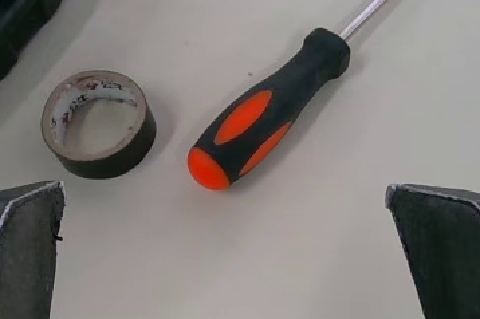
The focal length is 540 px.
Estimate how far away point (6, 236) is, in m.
0.07
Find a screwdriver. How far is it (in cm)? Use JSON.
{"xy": [255, 122], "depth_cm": 22.0}
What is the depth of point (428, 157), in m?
0.23
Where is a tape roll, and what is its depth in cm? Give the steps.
Position in the image: (97, 85)
Endpoints: (74, 77), (122, 173)
Apparent size = √((122 − 74)² + (173 − 77)²) = 107 px
Real size ≈ 5.3 cm
Distance = focal length × real size / apparent size = 540 × 5.3 / 107 = 26.7 cm
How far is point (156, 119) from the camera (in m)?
0.26
